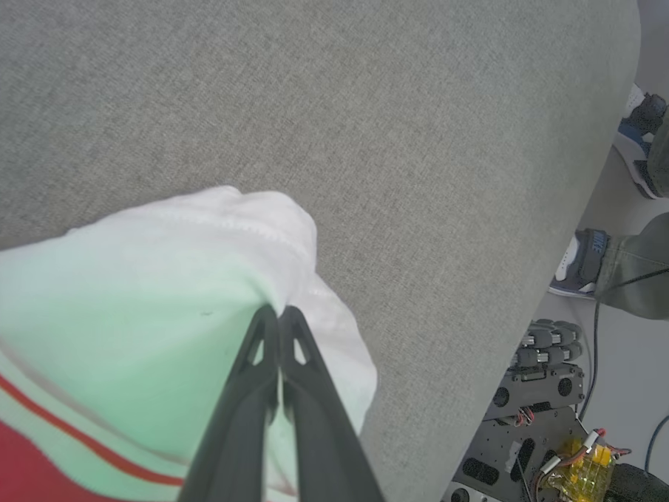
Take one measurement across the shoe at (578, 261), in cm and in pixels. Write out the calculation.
Physical size: about 12.4 cm
Edge pixels: (569, 296), (588, 229)
Apparent size = sqrt((588 - 569)^2 + (296 - 229)^2) = 70 px
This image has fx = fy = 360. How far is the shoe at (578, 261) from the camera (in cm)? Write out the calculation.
Depth = focal length * physical size / apparent size = 360 * 12.4 / 70 = 63.8 cm
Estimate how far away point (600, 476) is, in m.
0.49
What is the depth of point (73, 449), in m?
0.13
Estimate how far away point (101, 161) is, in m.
0.14
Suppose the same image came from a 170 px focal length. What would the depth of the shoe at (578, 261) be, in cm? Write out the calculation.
Depth = focal length * physical size / apparent size = 170 * 12.4 / 70 = 30.1 cm
